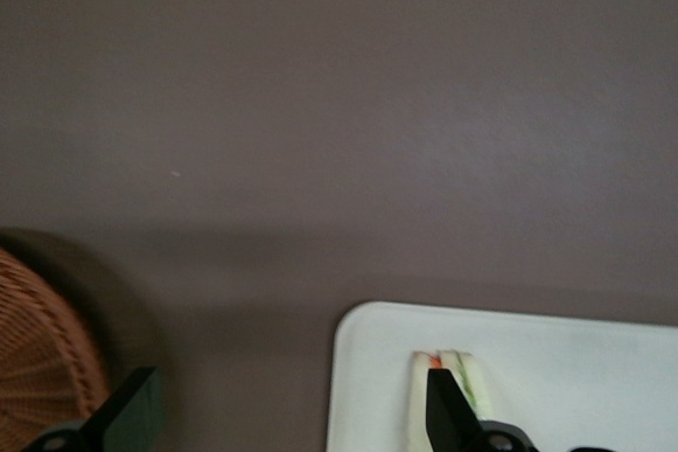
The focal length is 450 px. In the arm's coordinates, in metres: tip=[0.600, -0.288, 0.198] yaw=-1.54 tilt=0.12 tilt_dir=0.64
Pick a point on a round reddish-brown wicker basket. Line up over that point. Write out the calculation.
Round reddish-brown wicker basket: pixel (28, 363)
Going straight down, the gripper lands at: (331, 278)
Error right in the picture ≈ -0.243 m
Error up in the picture ≈ -0.065 m
Picture right, in the arm's axes = (cos(yaw), sin(yaw)) = (cos(-1.54), sin(-1.54)) = (0.031, -1.000)
Picture up, in the arm's axes = (-sin(yaw), cos(yaw)) = (1.000, 0.031)
Move = error right × picture right + error up × picture up = -0.243 × (0.031, -1.000) + (-0.065) × (1.000, 0.031) = (-0.073, 0.241) m
New position = tip + move = (0.600, -0.288) + (-0.073, 0.241) = (0.527, -0.047) m
Length of the move = √((-0.073)² + 0.241²) = 0.252 m
Lined up before the move (within 0.02 m)? 0.252 ≥ 0.02, so no
